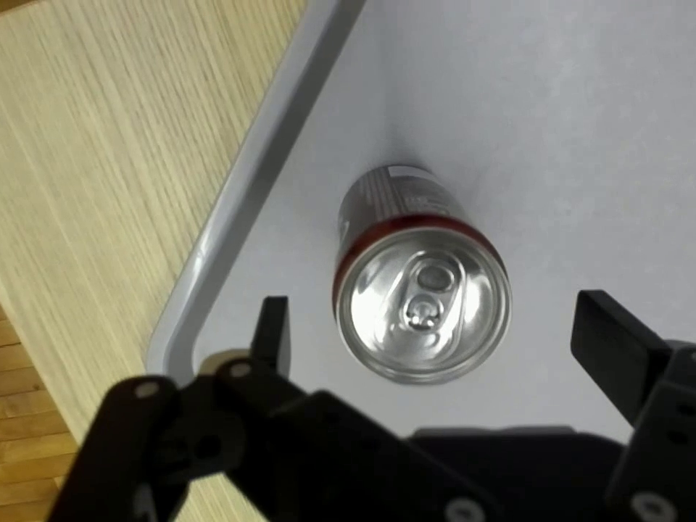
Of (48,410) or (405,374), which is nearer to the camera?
(405,374)

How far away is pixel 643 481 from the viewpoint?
0.07m

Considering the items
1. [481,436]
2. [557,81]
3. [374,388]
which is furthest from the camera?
[374,388]

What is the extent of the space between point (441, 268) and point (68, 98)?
0.20 m

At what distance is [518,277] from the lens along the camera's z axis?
10.70 inches

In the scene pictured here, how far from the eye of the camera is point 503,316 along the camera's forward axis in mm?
165

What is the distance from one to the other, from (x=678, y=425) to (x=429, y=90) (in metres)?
0.19

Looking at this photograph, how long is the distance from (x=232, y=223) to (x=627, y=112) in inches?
7.44

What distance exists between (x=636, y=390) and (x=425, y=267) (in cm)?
6.2

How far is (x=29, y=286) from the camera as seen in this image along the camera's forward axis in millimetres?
280

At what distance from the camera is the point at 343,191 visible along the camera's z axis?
25.8 cm

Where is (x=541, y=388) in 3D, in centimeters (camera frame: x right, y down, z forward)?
(10.5, 6.9, 29.3)

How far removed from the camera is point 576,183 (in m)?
0.26

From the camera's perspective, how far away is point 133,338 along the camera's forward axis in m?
0.29

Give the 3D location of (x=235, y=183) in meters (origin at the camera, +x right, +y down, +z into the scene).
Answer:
(-0.052, -0.036, 0.241)

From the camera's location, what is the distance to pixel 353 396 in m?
0.30

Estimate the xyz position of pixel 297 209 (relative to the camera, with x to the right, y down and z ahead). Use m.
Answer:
(-0.025, -0.025, 0.261)

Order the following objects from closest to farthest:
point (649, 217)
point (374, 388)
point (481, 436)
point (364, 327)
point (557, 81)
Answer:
point (481, 436) < point (364, 327) < point (557, 81) < point (649, 217) < point (374, 388)

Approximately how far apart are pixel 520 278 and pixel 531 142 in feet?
0.22

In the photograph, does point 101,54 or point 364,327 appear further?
point 101,54

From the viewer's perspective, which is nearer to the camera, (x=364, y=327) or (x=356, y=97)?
(x=364, y=327)

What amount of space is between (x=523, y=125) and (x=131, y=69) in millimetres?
183

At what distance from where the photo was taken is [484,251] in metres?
0.16
